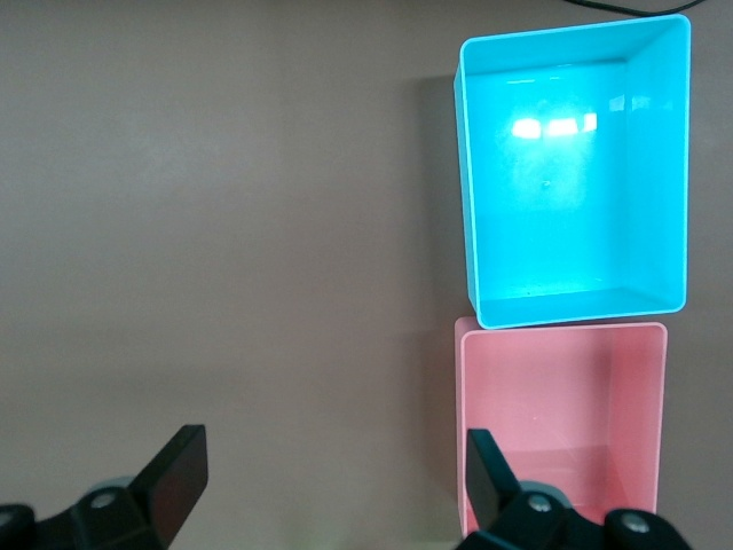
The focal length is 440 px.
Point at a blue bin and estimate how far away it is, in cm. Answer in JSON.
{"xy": [574, 114], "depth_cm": 57.0}
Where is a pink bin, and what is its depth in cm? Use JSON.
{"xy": [566, 398], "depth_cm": 63.0}
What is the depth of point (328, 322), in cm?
62.0
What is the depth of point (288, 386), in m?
0.636
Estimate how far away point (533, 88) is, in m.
0.567
